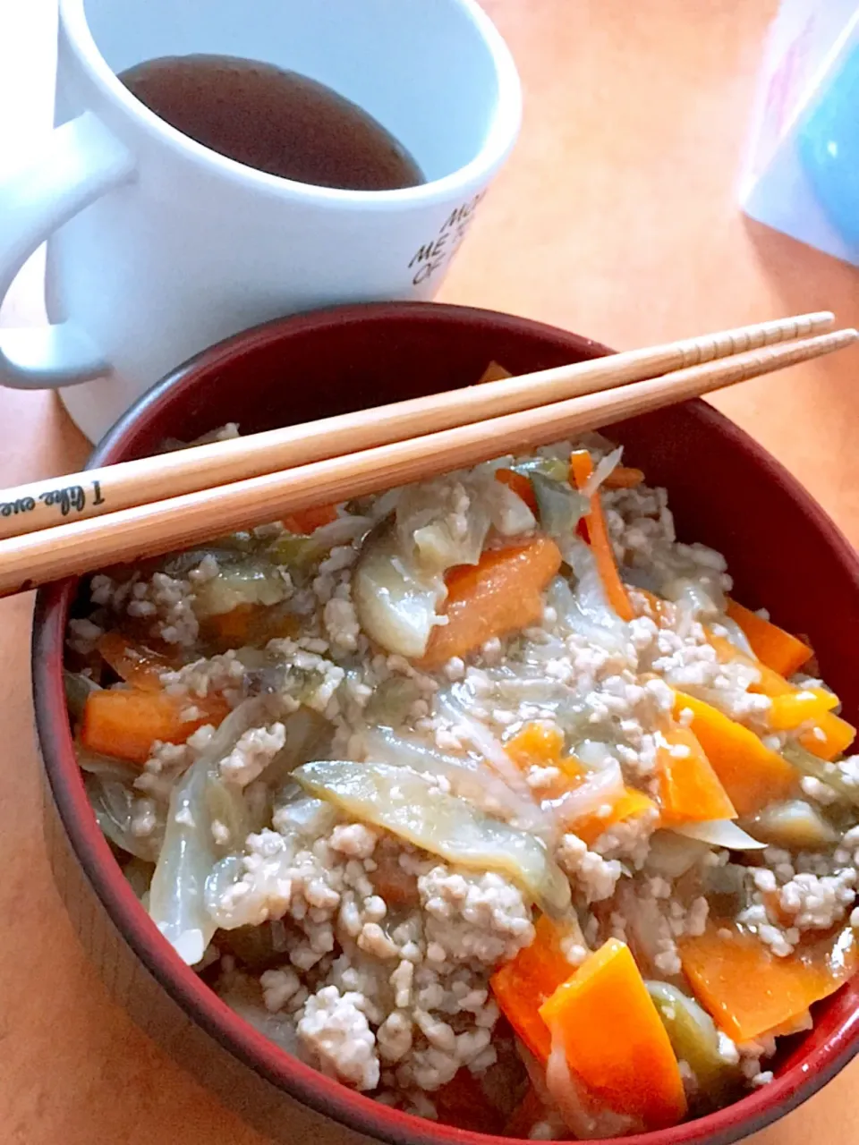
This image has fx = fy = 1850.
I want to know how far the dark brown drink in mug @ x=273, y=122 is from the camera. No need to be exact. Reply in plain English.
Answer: In this image, the depth of the dark brown drink in mug @ x=273, y=122 is roughly 346 mm.
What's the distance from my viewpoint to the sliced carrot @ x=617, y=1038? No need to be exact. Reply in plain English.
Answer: The camera sees the sliced carrot @ x=617, y=1038 at a depth of 291 mm.
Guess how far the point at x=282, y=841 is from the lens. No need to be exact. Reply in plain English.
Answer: From the viewpoint of this photo, the point at x=282, y=841 is 300 mm away.
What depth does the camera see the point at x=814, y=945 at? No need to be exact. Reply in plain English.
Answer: In camera coordinates, the point at x=814, y=945 has a depth of 319 mm.
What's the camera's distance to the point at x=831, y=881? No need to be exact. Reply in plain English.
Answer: The distance from the camera to the point at x=831, y=881 comes out to 325 mm.
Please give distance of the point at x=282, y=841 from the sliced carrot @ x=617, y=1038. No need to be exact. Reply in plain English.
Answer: The distance of the point at x=282, y=841 from the sliced carrot @ x=617, y=1038 is about 62 mm.
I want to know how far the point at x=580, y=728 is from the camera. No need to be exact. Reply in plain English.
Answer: The distance from the camera to the point at x=580, y=728 comes out to 322 mm.
